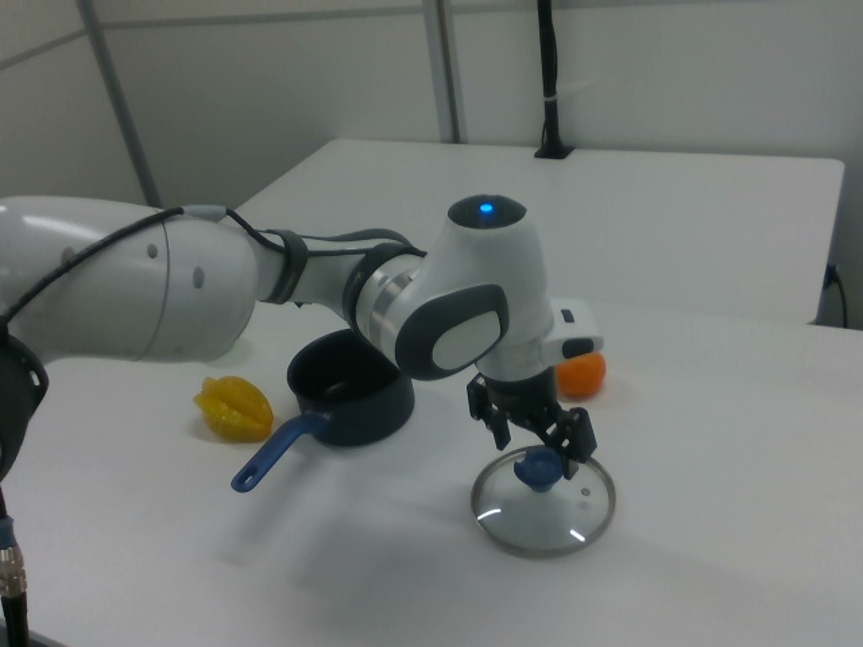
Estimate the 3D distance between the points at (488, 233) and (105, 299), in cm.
31.7
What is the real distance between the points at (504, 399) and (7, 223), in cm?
49.3
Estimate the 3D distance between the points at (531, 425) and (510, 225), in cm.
25.5
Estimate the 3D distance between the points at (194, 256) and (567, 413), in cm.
44.6
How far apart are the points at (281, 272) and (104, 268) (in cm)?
21.4
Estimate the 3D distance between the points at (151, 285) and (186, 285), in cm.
2.2
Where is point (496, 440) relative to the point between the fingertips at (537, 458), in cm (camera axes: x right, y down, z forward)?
-4.6, -2.1, 0.8
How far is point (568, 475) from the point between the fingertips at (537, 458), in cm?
5.1
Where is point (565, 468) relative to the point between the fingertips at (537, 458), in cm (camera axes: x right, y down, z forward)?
2.5, 0.2, -4.7
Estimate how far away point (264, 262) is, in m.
0.69
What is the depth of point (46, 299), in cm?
50.3
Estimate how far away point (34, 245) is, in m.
0.50
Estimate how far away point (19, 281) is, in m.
0.49
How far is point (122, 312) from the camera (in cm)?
52.7
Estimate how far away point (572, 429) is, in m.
0.84
